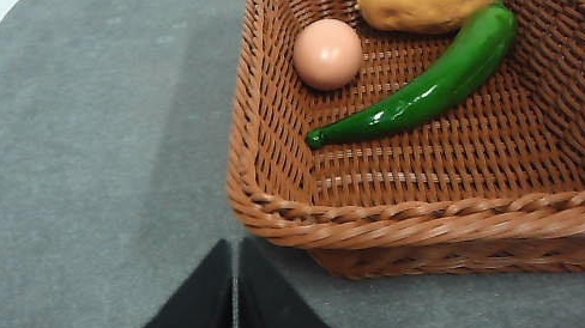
Do you know how wide the pale pinkish fruit is? Use a full sentence.
=> The width across the pale pinkish fruit works out to 1.6 in.
Which of the wicker basket or the green pepper is the shorter distance from the camera? Use a full sentence.
=> Looking at the wicker basket and the green pepper, what sits nearer the lens is the wicker basket.
What distance separates the pale pinkish fruit from the camera? Use a full sentence.
=> The distance between the camera and the pale pinkish fruit comes out to 13.0 in.
